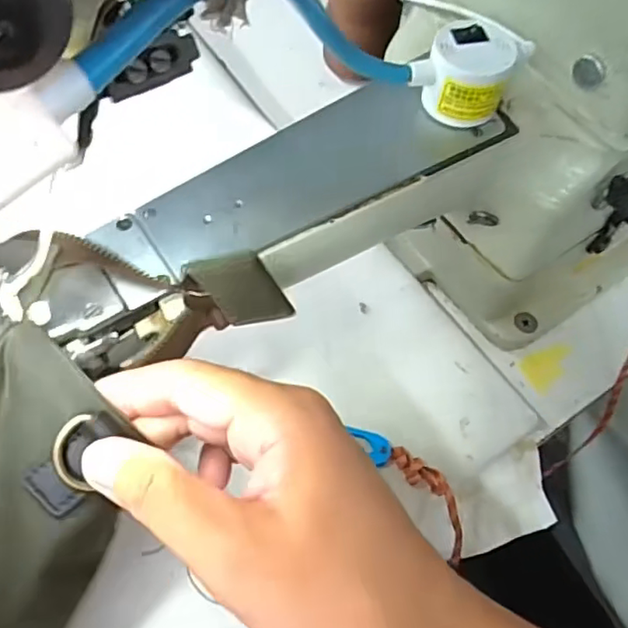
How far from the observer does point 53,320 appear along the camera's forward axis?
0.221 meters

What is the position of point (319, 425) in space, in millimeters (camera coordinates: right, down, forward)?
(2, 36, 192)

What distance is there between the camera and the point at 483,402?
0.351 metres

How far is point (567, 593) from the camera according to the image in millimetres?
477

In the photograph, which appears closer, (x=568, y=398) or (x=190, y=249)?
(x=190, y=249)

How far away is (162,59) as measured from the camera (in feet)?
0.632

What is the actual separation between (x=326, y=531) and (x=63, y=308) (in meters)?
0.127

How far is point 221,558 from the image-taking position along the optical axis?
0.577ft

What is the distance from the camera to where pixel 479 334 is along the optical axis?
1.316 feet

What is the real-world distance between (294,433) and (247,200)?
108 mm

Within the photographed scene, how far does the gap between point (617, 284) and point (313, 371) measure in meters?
0.223

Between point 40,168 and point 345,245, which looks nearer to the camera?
point 40,168

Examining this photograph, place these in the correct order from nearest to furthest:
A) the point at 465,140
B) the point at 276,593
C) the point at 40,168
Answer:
the point at 40,168 < the point at 276,593 < the point at 465,140

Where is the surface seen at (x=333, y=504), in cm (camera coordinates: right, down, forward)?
(0.6, 5.8, 18.0)

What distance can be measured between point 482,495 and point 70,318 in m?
0.252

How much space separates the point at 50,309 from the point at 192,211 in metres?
0.069

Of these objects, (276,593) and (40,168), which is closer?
(40,168)

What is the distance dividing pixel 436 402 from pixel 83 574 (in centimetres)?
20.6

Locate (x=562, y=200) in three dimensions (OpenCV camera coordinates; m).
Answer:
(0.122, -0.055, 0.292)

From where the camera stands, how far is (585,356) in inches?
15.66

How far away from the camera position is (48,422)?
21.5cm

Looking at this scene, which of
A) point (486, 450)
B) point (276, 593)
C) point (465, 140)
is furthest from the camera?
point (486, 450)

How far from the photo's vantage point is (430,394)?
0.353 metres
